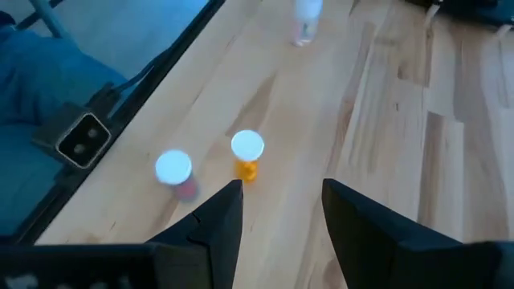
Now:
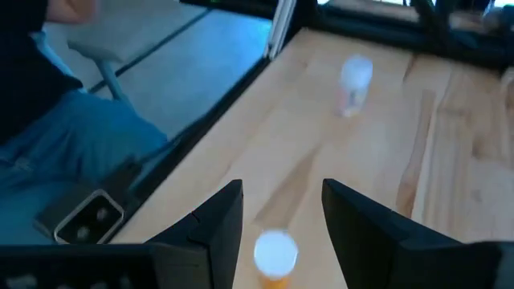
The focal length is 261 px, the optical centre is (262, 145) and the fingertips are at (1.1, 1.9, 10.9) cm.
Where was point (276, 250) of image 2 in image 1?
[248, 142]
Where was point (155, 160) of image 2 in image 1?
[131, 88]
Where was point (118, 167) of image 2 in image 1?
[98, 93]
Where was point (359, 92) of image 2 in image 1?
[311, 24]
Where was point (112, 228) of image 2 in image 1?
[102, 147]
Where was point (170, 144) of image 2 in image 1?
[142, 75]
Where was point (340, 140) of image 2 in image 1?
[294, 67]
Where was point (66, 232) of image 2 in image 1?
[64, 147]
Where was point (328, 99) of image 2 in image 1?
[284, 30]
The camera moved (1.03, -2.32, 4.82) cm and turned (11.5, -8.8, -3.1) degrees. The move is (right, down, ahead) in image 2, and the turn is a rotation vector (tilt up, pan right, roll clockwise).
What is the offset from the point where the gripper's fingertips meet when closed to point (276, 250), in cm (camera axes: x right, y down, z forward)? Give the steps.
In image 1: (248, 142)
Lens distortion: small
Without the rotation = (248, 142) rotated by (-11.5, 8.8, 3.1) degrees = (287, 195)
Parallax in y = 195 - 250 = -55 px
Pixels from centre = 195 - 145 = 50 px
Depth = (focal length * move down - pixels from centre * move ahead) / parallax = (261 * (-2.32) - 50 * 4.82) / (-55) = (-605.52 - 241) / (-55) = -846.52 / (-55) = 15.4 cm
Right of the camera = (x - centre x) * depth / focal length = (276 - 262) * 15.4 / 261 = 0.8 cm
Down from the camera = (y - centre y) * depth / focal length = (250 - 145) * 15.4 / 261 = 6.2 cm
Offset = (right, down, depth) - fingertips = (0.8, 6.2, 15.4) - (1.1, 1.9, 10.9) = (-0.3, 4.3, 4.5) cm
If I closed now, would that point be between the fingertips? no
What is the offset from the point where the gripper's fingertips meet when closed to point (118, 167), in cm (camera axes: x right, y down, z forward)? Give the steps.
In image 1: (98, 93)
Lens distortion: small
Without the rotation = (98, 93) rotated by (-11.5, 8.8, 3.1) degrees = (153, 141)
Parallax in x = 153 - 118 = 35 px
Pixels from centre = 153 - 262 = -109 px
Depth = (focal length * move right - pixels from centre * move ahead) / parallax = (261 * 1.03 - (-109) * 4.82) / 35 = (268.83 - (-525.38)) / 35 = 794.21 / 35 = 22.7 cm
Right of the camera = (x - centre x) * depth / focal length = (118 - 262) * 22.7 / 261 = -12.5 cm
Down from the camera = (y - centre y) * depth / focal length = (167 - 145) * 22.7 / 261 = 1.9 cm
Offset = (right, down, depth) - fingertips = (-12.5, 1.9, 22.7) - (1.1, 1.9, 10.9) = (-13.6, 0.0, 11.8) cm
If I closed now, would that point be between the fingertips? no
